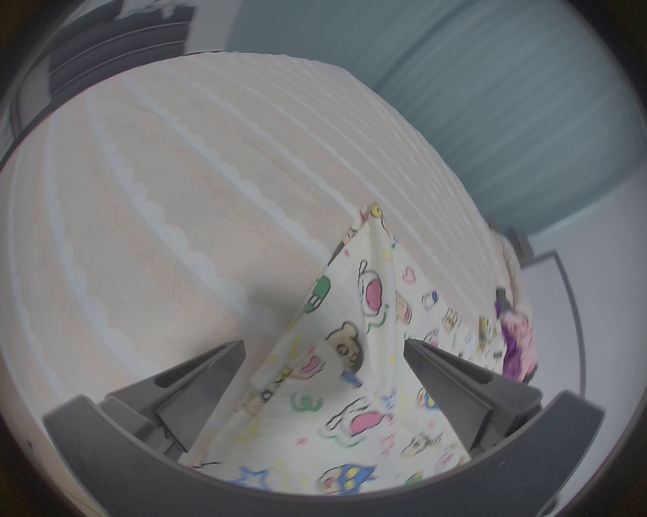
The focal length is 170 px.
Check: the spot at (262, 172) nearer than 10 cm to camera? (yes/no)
no
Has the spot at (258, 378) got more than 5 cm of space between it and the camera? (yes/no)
yes
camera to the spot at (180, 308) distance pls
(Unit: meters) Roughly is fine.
Around 0.09 m.
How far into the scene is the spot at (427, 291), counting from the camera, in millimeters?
It's roughly 220 mm from the lens.
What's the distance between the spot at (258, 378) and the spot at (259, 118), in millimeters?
About 290 mm.
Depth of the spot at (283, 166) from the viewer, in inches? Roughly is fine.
Its depth is about 7 in.
